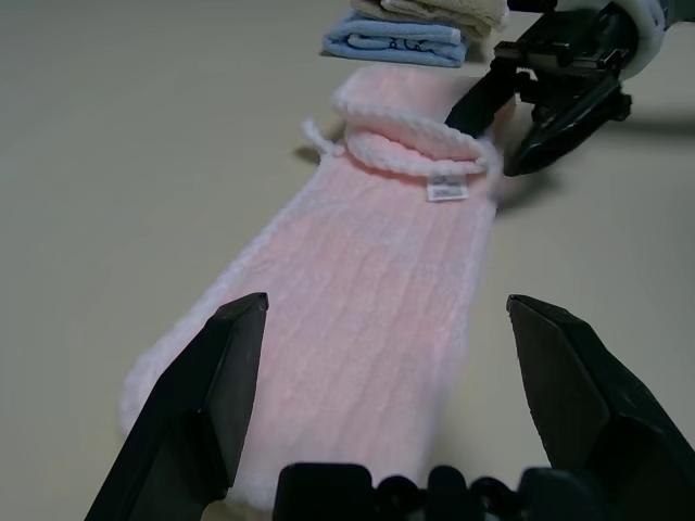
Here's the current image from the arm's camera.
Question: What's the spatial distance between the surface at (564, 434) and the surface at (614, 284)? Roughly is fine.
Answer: ~17 centimeters

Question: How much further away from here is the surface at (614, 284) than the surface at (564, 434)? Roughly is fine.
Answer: Looks like 14 centimeters.

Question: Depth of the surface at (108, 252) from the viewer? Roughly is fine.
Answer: Estimated at 26 centimeters.

